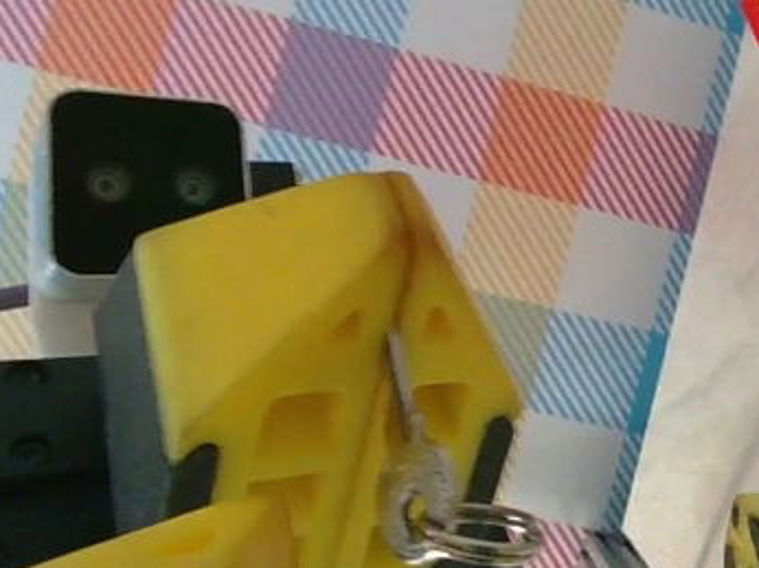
**Figure out the distance from the fingertips to the small grey key near (424, 472). Give it in millimetres.**
27 mm in a straight line.

